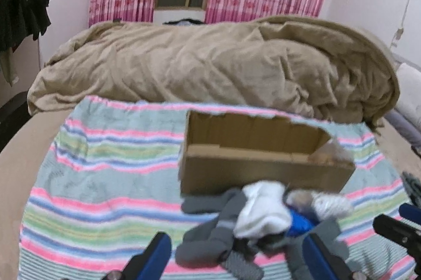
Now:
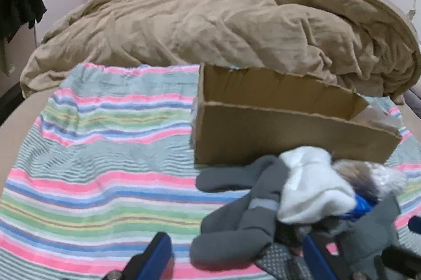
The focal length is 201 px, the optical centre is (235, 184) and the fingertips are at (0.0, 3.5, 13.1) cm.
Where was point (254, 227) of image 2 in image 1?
[217, 239]
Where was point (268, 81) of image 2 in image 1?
[242, 125]
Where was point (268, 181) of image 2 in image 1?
[230, 208]
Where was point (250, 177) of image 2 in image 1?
[221, 204]
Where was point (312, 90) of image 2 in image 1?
[280, 130]
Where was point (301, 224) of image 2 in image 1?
[249, 238]
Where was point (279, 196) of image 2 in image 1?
[236, 218]
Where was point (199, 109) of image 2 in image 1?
[183, 156]
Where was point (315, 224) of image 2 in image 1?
[260, 239]
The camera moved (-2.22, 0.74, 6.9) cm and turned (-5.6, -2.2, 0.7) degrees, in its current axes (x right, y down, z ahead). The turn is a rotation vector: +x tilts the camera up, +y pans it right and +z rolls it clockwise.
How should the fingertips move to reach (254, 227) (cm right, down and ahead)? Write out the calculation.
Same point in image 1: (217, 239)
Lens distortion: small
Corrected for the turn = (217, 239) rotated by (5.6, 2.2, -0.7) degrees = (226, 218)
Parallax in x = 226 − 254 = -28 px
Pixels from centre = 226 − 235 = -9 px
Depth = (focal length × move right − pixels from centre × move ahead) ÷ parallax = (201 × (-2.22) − (-9) × 6.9) ÷ (-28) = (-446.22 − (-62.1)) ÷ (-28) = -384.12 ÷ (-28) = 13.7 cm
Right of the camera = (x − centre x) × depth ÷ focal length = (254 − 235) × 13.7 ÷ 201 = 1.3 cm
Down from the camera = (y − centre y) × depth ÷ focal length = (227 − 184) × 13.7 ÷ 201 = 2.9 cm
From the fingertips = (right, down, depth) − fingertips = (1.3, 2.9, 13.7) − (0.0, 3.5, 13.1) = (1.3, -0.6, 0.6) cm
Between the fingers? maybe
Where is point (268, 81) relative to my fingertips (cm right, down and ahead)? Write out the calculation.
Same point in image 1: (242, 125)
Lens distortion: too large to triangulate
Estimated depth ≈ 24.5 cm
Right of the camera ≈ 4.5 cm
Down from the camera ≈ -14.1 cm
From the fingertips = (right, down, depth) − fingertips = (4.5, -14.1, 24.5) − (0.0, 3.5, 13.1) = (4.5, -17.6, 11.4) cm
Between the fingers? no
